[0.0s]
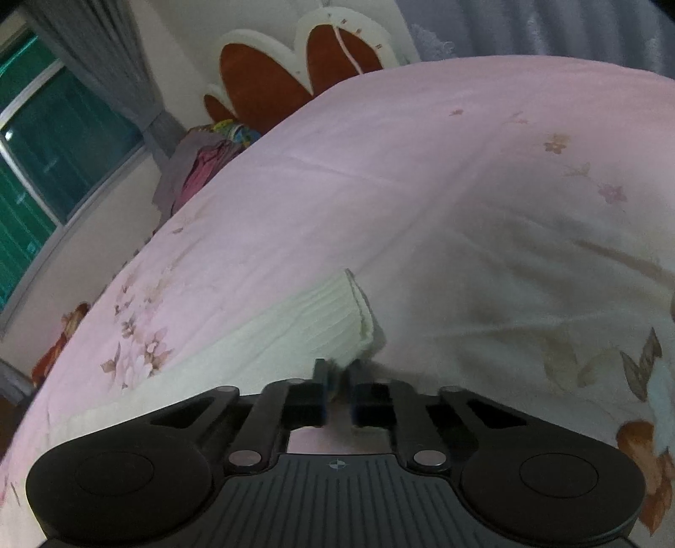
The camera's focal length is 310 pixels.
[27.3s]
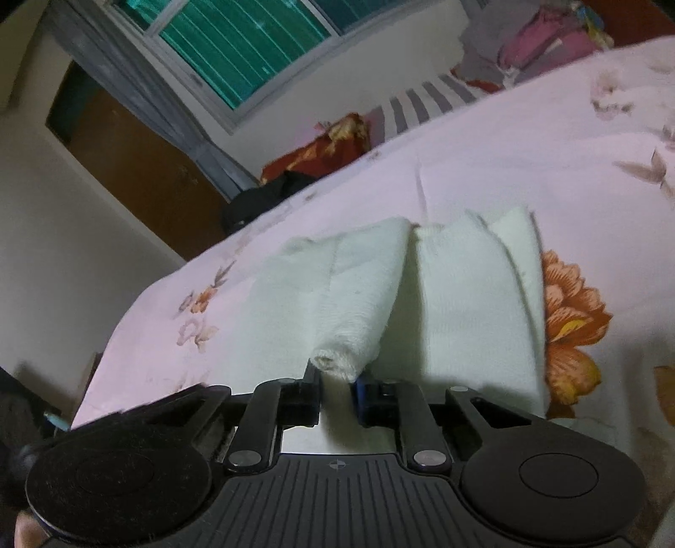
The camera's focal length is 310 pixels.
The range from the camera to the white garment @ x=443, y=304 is 0.148 m.
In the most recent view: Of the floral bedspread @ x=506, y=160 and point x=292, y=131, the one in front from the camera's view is the floral bedspread @ x=506, y=160.
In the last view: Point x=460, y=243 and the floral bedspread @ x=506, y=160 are 0.129 m apart.
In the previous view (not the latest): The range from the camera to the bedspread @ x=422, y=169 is 0.250 m.
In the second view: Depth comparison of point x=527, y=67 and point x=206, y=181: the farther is point x=206, y=181.
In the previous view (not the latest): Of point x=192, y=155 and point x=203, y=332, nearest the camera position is point x=203, y=332.
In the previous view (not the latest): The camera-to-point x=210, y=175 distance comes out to 1.159 m.
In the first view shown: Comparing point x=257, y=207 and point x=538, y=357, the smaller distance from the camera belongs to point x=538, y=357.
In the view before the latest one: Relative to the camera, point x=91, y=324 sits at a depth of 0.417 m.
